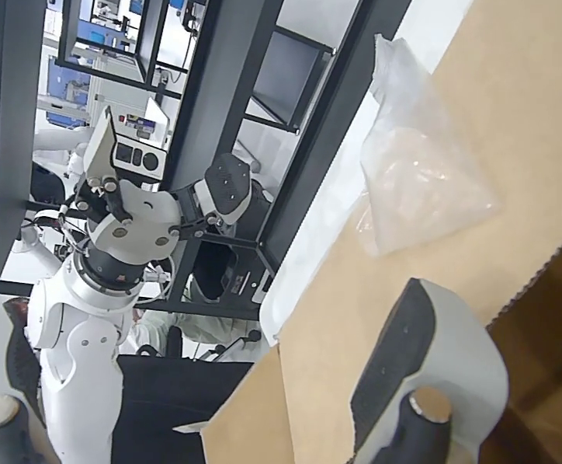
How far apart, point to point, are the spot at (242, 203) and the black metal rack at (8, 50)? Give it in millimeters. 418
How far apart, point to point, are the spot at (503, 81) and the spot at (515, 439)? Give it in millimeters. 243
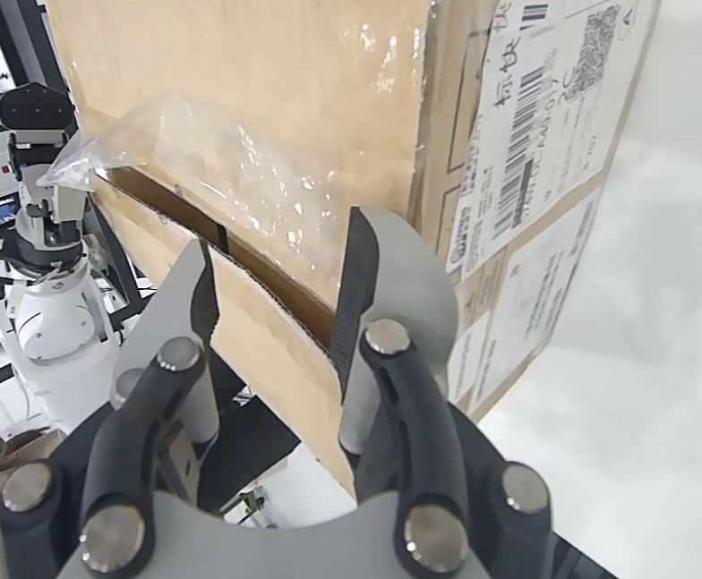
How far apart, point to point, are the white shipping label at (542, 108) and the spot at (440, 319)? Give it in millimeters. 84
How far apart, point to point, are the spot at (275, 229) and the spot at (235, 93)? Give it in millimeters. 49
